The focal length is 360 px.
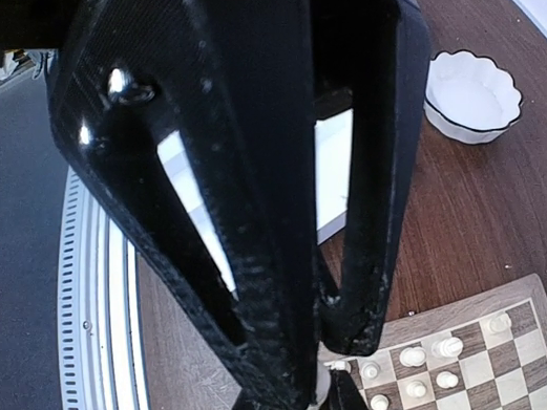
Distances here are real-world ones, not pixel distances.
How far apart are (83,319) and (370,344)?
417mm

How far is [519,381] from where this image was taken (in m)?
0.252

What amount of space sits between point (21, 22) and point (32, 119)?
696mm

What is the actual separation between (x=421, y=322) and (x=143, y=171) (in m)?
0.309

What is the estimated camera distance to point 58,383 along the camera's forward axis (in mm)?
354

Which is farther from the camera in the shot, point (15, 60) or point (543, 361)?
point (15, 60)

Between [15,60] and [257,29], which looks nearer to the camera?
[257,29]

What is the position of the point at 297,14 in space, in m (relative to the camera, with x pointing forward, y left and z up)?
(0.040, -0.003, 0.024)

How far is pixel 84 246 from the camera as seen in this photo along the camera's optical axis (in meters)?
0.427

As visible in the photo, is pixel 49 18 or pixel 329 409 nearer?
pixel 49 18

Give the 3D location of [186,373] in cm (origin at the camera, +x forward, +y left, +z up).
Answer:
(34.2, 9.4, -17.8)

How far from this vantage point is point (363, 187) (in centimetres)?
6.8

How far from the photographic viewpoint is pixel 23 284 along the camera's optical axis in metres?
0.421

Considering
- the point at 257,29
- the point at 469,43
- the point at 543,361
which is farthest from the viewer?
the point at 469,43

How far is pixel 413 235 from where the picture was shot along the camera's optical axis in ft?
1.181

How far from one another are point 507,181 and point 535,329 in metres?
0.179

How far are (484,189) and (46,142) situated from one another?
26.44 inches

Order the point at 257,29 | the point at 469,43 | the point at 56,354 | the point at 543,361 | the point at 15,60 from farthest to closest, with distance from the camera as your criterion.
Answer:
the point at 15,60 > the point at 469,43 > the point at 56,354 > the point at 543,361 > the point at 257,29

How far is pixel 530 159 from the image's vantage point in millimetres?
366

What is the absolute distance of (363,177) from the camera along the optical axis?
68 mm

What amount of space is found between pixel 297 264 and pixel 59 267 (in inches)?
18.95

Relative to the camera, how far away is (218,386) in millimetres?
331

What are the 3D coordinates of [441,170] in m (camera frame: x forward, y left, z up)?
(0.385, -0.197, 0.040)
